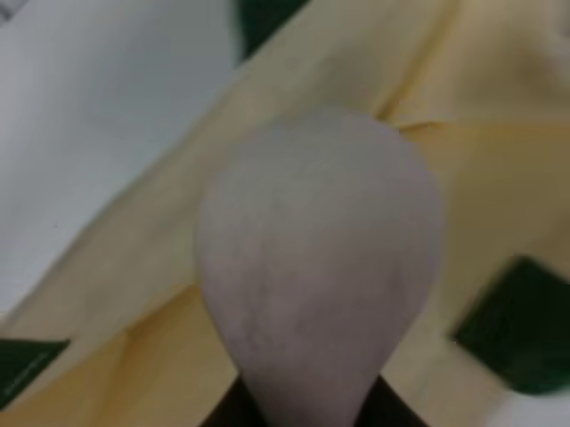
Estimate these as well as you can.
How much farther into the scene does pixel (108, 15) lie than pixel (554, 312)? Reply in plain English.
Answer:
Pixel (108, 15) is 0.23 m farther back.
What's the z-distance of pixel (224, 45) from the camera? Reply in plain English.
Answer:
Maybe 0.47 m.
What's the distance to pixel (81, 154) from the camera position? Reply in plain English.
Answer:
About 0.48 m from the camera.
I'm trying to figure out how much farther back pixel (154, 26) is than pixel (177, 408). Any idea? Reply in plain English.
Answer:
It's 0.15 m deeper.
What is the true 3D distance from pixel (125, 153) to pixel (177, 408)? Reply in plain English.
Answer:
approx 0.22 m
How far into the scene is pixel (125, 153), counting from the camera? Reply in plain English.
Answer:
Maybe 0.46 m.
From pixel (554, 312), how far is pixel (154, 26)? Reply in plain English.
Answer:
Approximately 0.42 m.
